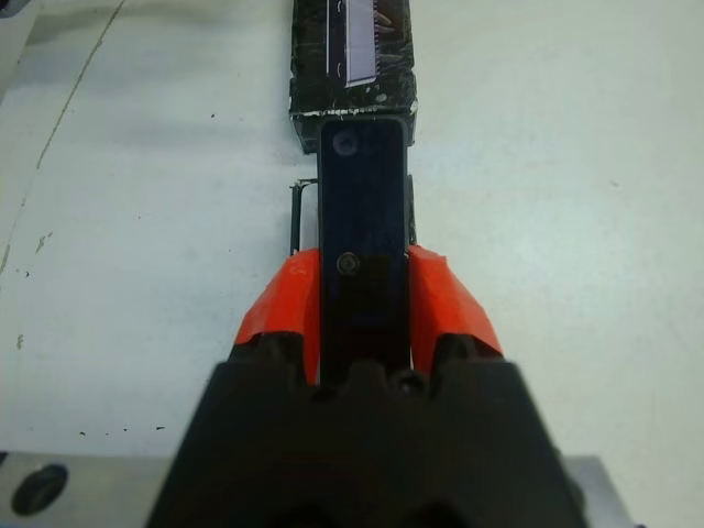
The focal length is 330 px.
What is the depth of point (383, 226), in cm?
10.6
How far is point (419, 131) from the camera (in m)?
0.15
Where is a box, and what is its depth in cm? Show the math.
Position in the image: (350, 44)
Edges: (292, 77), (414, 77)
Size in pixels = 414 − 292 = 122 px
Actual size ≈ 5.1 cm
Depth = focal length × actual size / size in pixels = 330 × 5.1 / 122 = 13.8 cm
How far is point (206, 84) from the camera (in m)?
0.17
